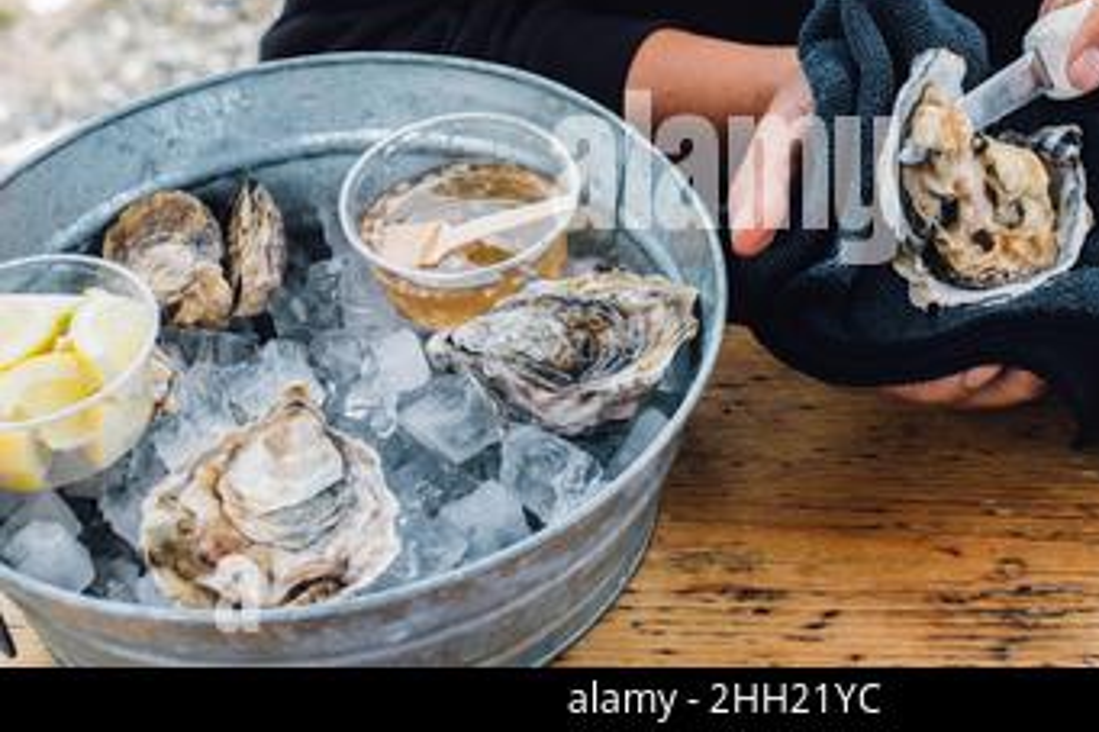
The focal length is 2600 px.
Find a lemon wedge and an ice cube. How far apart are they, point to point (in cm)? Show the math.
Lemon wedge: at (107, 333), depth ~ 98.6 cm
Ice cube: at (452, 417), depth ~ 99.0 cm
Gap across the image ~ 13.4 cm
Depth gap = 99.0 - 98.6 = 0.4 cm
Total distance = sqrt(gap across the image**2 + depth gap**2) = sqrt(13.4**2 + 0.4**2) = 13.4 cm
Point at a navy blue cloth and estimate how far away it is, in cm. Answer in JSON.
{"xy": [1074, 327], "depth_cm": 101.8}
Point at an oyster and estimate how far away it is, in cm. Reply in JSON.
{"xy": [575, 346], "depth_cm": 101.5}
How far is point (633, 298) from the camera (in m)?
1.036
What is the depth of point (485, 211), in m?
1.082
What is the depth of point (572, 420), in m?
0.999
